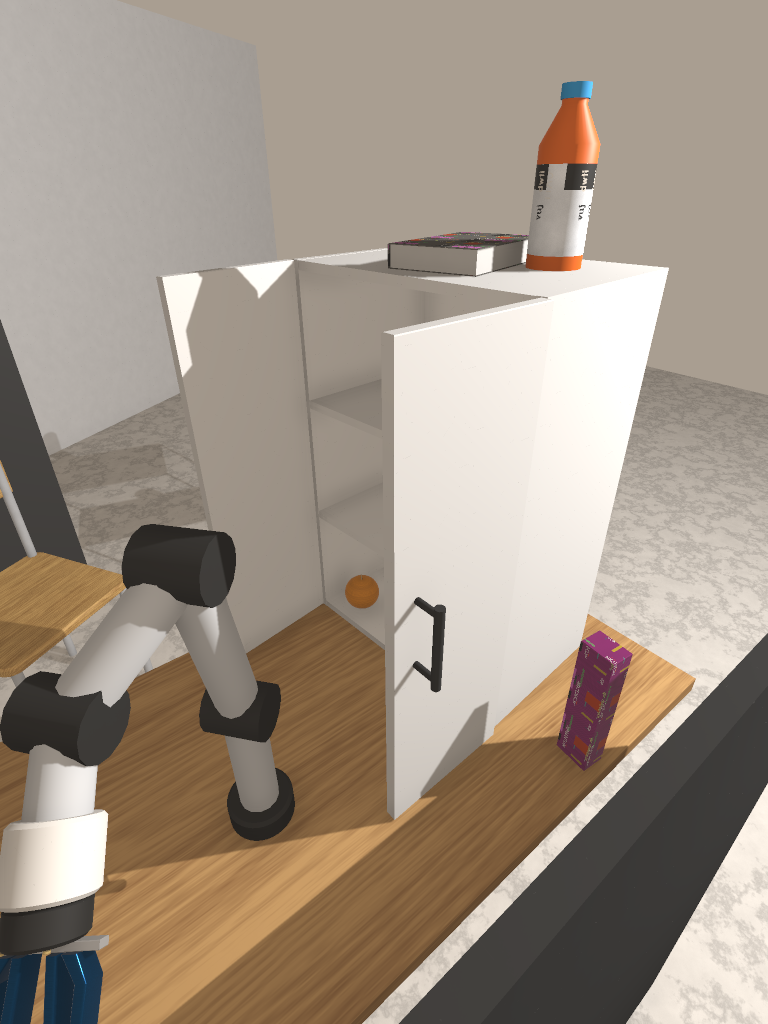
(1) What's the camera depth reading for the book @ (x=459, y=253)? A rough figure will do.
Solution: 0.60 meters
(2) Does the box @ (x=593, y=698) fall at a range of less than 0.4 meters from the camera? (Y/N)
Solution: N
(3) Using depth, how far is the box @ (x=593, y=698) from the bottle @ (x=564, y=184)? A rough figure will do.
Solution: 0.59 meters
